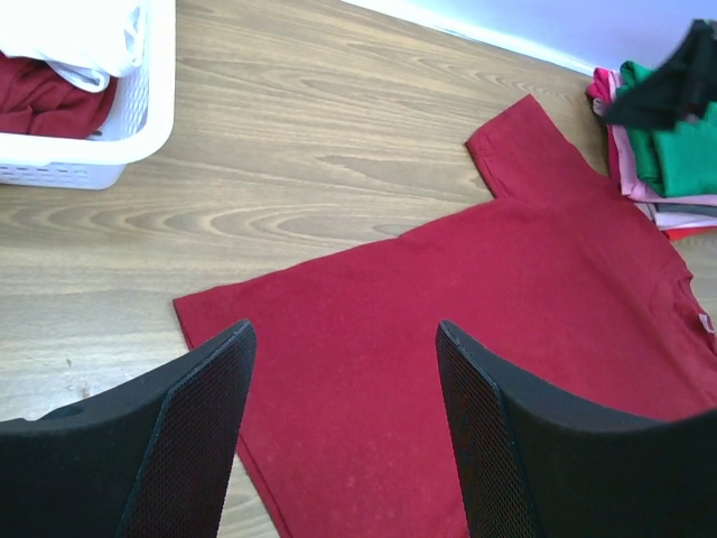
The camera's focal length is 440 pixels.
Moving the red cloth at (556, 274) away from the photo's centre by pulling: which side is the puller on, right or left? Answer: right
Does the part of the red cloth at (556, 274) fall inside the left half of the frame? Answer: no
